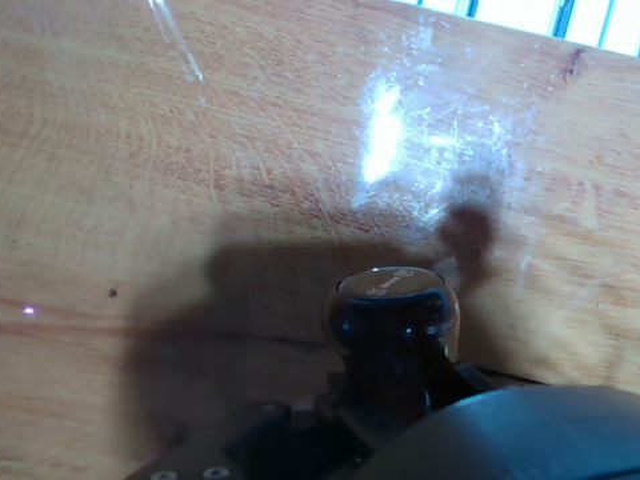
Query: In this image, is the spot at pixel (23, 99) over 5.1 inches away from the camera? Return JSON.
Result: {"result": true}
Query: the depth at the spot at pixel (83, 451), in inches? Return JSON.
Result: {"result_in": 12.5}
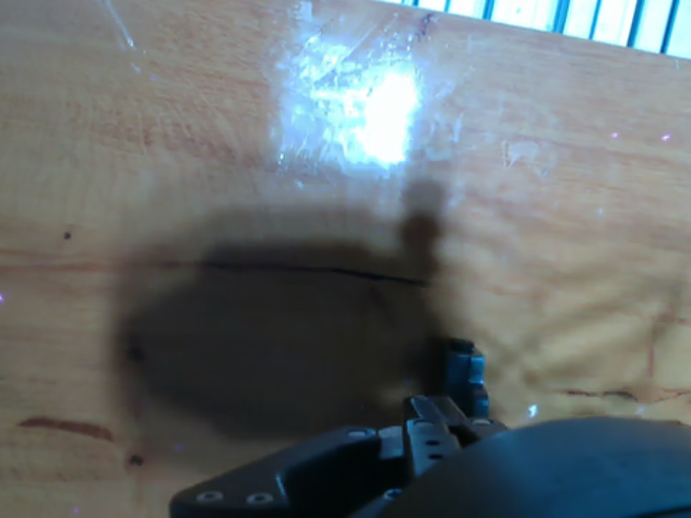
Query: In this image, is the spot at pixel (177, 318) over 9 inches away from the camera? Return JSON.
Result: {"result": true}
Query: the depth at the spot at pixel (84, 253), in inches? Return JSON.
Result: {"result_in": 16.1}
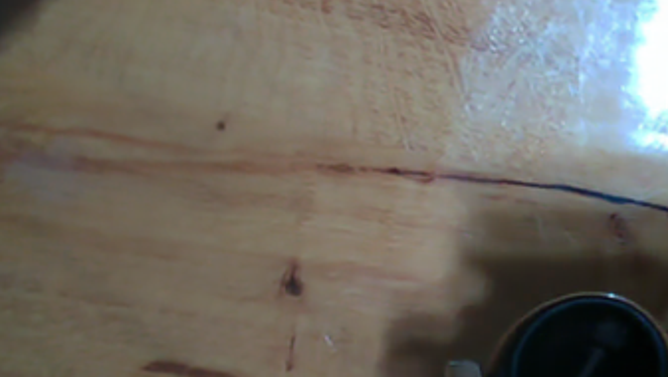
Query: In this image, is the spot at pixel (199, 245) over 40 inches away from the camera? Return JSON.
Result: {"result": false}
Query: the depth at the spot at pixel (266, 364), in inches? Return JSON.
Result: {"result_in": 18.0}
